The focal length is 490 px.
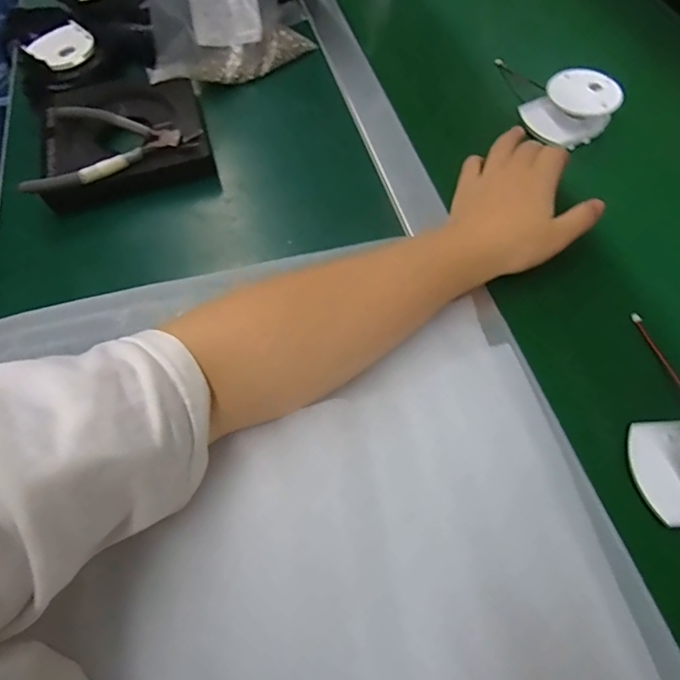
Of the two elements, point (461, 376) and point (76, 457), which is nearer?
point (76, 457)

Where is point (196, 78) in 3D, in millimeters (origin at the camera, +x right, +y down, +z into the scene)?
(-150, -273, 508)

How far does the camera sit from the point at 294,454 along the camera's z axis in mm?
315

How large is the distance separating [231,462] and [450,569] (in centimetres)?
14.5

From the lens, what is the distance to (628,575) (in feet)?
0.881

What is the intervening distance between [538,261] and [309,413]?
0.200 meters

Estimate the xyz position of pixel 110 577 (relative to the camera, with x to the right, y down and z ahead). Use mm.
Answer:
(-128, 132, 271)

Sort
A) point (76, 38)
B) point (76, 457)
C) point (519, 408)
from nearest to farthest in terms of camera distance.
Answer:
point (76, 457) → point (519, 408) → point (76, 38)

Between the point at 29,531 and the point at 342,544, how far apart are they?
0.565 ft

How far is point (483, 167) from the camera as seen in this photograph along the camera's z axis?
15.56 inches

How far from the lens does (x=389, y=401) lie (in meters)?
0.323

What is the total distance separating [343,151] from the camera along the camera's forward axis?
2.194 ft

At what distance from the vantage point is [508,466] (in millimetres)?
296

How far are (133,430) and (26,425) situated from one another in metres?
0.043

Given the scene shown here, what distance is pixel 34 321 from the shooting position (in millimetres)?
380

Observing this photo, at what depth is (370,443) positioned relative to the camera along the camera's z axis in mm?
316

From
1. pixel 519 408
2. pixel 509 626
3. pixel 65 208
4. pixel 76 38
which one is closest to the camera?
pixel 509 626

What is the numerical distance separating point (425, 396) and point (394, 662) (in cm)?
15.2

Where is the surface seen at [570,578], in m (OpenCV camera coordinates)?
(0.124, 0.128, 0.262)

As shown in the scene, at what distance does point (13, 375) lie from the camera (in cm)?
21.5

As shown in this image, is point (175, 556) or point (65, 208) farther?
point (65, 208)

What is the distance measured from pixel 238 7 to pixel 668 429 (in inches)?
21.29

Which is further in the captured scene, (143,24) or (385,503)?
(143,24)
